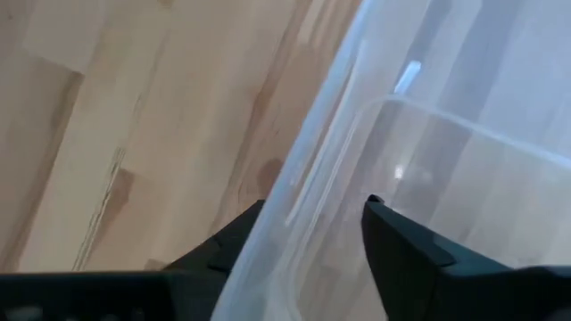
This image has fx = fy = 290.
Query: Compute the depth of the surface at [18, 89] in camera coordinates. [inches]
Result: 8.1 in.
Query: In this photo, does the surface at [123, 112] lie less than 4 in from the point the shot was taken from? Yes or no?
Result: No.
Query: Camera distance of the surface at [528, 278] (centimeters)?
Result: 4.1 cm.
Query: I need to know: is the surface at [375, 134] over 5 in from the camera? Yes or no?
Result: Yes.
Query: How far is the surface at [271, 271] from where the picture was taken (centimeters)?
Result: 25.2 cm.
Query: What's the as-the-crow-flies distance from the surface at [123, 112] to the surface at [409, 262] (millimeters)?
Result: 223 mm.
